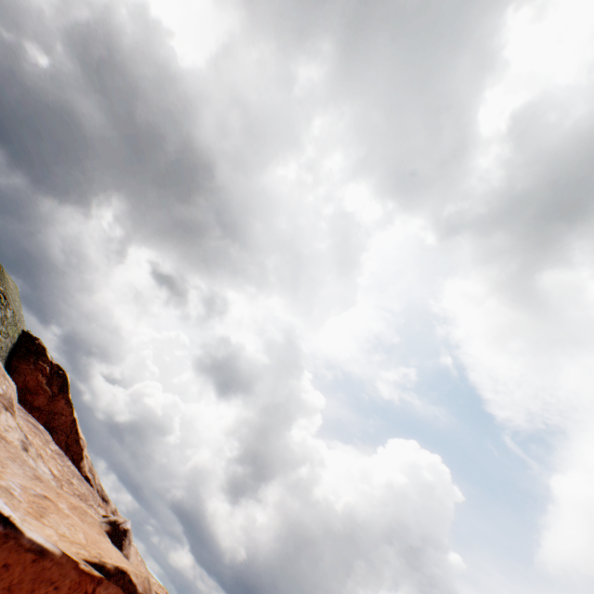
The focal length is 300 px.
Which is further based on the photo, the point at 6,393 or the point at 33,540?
the point at 6,393

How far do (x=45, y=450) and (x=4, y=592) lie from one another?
30032 millimetres

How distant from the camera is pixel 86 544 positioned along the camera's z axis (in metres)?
11.2

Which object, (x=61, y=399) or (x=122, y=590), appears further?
(x=61, y=399)

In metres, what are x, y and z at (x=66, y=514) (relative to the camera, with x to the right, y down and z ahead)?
(-9.30, 8.78, 11.98)

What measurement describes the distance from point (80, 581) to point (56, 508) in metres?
3.74

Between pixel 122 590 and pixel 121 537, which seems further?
pixel 121 537

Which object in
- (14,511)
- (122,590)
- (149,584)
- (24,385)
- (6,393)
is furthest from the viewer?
(24,385)

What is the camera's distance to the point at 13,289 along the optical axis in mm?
51094

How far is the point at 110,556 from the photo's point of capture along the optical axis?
11641 millimetres

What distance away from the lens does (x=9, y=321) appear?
4419cm

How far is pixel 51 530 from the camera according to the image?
9.93 m

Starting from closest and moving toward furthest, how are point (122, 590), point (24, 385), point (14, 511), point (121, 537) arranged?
point (14, 511) < point (122, 590) < point (121, 537) < point (24, 385)

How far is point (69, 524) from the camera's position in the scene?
38.0ft

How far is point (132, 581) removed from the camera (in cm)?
1091

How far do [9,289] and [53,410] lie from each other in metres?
21.6

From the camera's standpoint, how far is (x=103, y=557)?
35.3ft

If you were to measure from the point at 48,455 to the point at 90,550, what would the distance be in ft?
90.9

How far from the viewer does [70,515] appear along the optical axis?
487 inches

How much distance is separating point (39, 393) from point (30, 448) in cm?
3584

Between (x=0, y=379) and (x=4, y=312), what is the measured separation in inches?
1367

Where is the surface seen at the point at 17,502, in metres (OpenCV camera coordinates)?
(-9.45, 6.94, 10.03)

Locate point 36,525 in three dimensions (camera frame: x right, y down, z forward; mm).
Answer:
(-8389, 7372, 9570)
